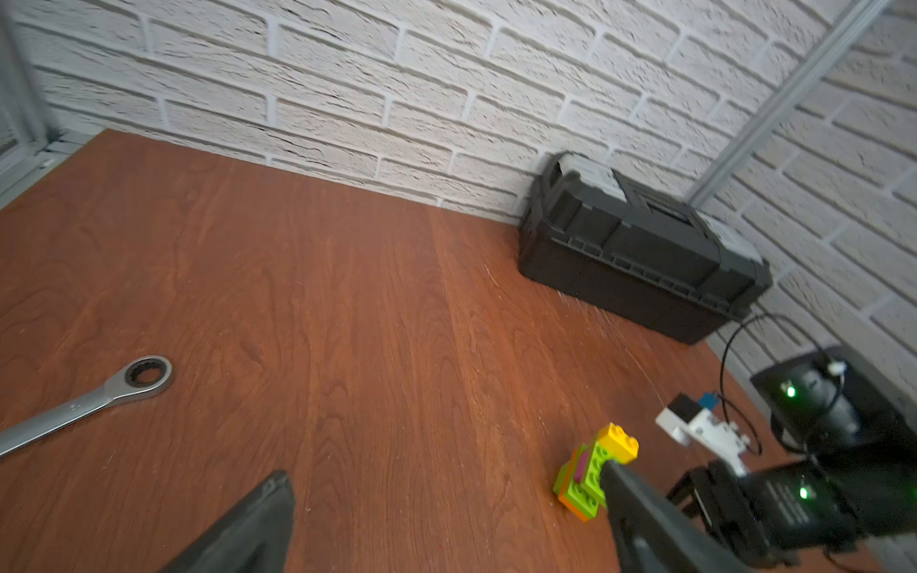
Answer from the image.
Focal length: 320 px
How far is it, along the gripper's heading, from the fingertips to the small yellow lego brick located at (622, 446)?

15.2 cm

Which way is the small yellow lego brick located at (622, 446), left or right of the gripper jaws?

right

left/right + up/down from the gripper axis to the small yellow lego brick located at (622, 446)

right 16.5 cm and down 17.2 cm

